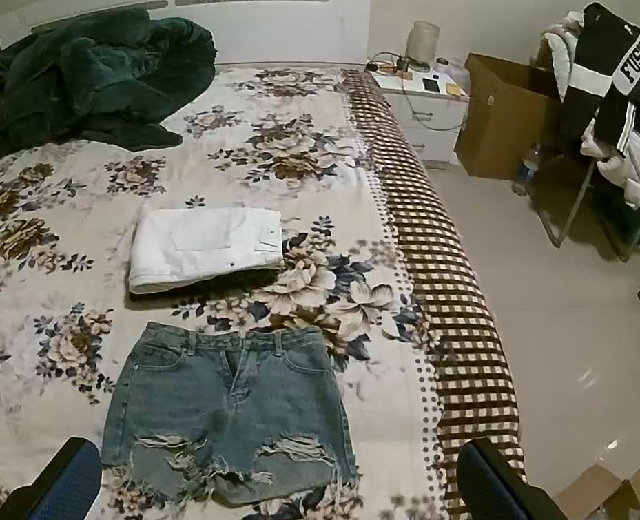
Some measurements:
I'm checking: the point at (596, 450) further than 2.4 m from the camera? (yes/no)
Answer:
no
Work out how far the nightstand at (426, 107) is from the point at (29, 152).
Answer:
about 1.64 m
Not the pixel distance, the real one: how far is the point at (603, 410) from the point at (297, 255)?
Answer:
about 1.29 m
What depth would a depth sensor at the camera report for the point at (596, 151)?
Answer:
about 1.43 m
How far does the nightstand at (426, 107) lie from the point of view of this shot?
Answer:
about 1.83 m
